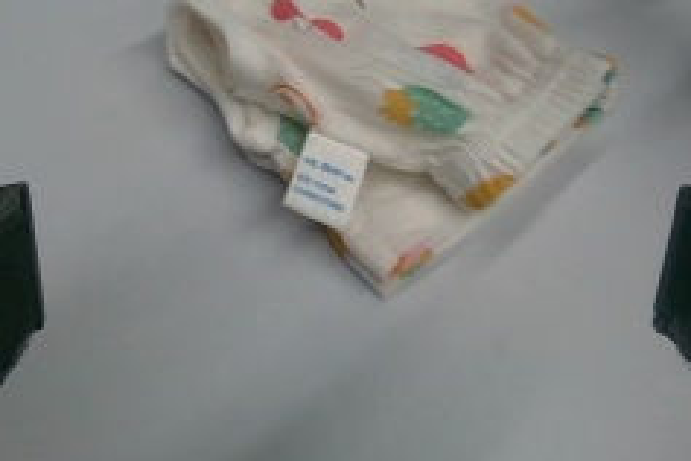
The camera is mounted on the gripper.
<question>Compared with the small white care label, is the cloth @ (284, 51) down or up in the picture?</question>
<answer>up</answer>
<question>With the gripper fingers opening to 0.0088 m, is the small white care label too wide to fit between them?</question>
<answer>yes</answer>
